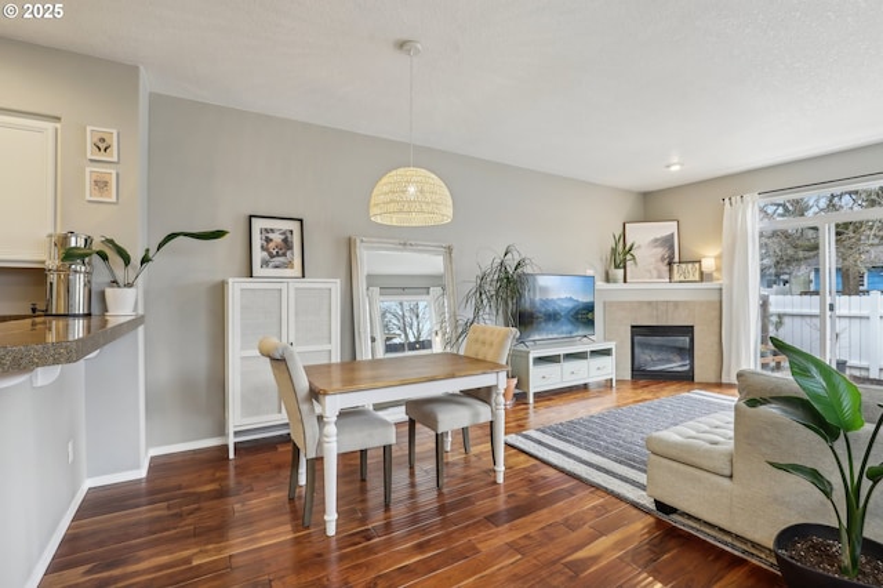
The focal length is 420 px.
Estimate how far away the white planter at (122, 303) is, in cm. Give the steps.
Edge pixels: (104, 297), (137, 297)
True span ≈ 20.4 cm
Apparent span = 137 − 104 = 33 px
Depth = focal length × true span ÷ apparent span = 420 × 20.4 ÷ 33 = 259.6 cm
